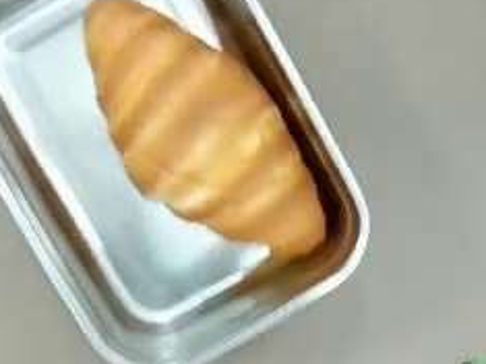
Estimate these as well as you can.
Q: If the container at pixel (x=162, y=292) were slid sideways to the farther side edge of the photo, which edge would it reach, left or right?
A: Right.
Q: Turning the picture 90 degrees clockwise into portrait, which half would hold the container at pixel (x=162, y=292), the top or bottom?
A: Top.
